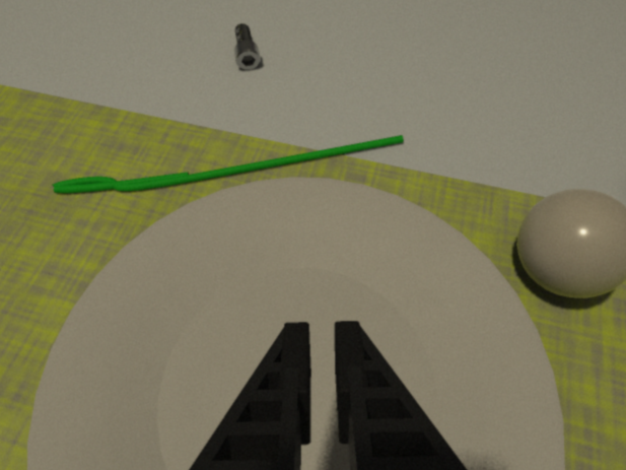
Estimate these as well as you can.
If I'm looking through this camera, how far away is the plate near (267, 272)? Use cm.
26.9 cm
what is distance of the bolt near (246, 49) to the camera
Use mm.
346 mm
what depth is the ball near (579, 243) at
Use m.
0.222 m
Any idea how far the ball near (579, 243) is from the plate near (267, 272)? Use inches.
6.3 in
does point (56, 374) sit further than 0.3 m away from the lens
No
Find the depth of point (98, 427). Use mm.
220 mm
